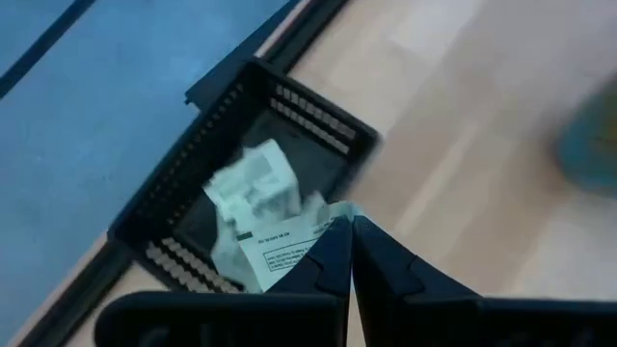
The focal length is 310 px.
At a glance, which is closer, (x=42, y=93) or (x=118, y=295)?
(x=118, y=295)

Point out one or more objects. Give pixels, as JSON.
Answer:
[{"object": "sachet", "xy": [287, 245]}]

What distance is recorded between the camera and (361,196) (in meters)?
0.250

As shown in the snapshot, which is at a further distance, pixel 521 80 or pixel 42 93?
pixel 42 93

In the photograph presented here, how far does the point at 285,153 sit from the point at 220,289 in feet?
0.374

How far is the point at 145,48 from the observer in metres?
1.023

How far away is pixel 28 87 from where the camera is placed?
3.333ft

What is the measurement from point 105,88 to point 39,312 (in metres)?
0.972

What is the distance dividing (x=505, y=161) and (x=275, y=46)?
0.691 ft

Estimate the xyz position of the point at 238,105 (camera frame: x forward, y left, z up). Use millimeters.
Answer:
(234, 55, 53)

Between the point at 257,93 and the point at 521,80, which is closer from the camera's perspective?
the point at 257,93

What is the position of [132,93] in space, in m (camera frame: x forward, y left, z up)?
(0.986, 0.570, 0.267)

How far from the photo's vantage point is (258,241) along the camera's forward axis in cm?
22.0

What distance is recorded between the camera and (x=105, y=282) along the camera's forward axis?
0.232 meters

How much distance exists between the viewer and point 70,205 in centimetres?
91.5

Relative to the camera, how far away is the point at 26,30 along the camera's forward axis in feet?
3.499

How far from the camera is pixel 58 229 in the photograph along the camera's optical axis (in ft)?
2.962

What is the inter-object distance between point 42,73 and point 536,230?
54.39 inches
